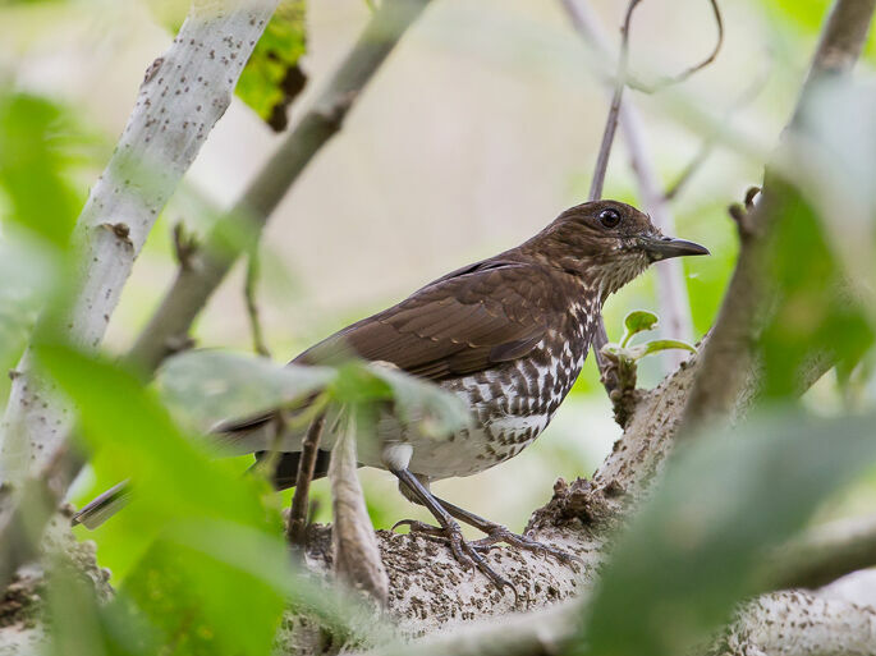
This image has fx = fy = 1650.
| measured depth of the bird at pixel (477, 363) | 500 millimeters |
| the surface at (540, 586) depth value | 398 millimeters |
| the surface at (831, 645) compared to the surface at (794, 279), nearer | the surface at (794, 279) |
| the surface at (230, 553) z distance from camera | 231 millimeters |
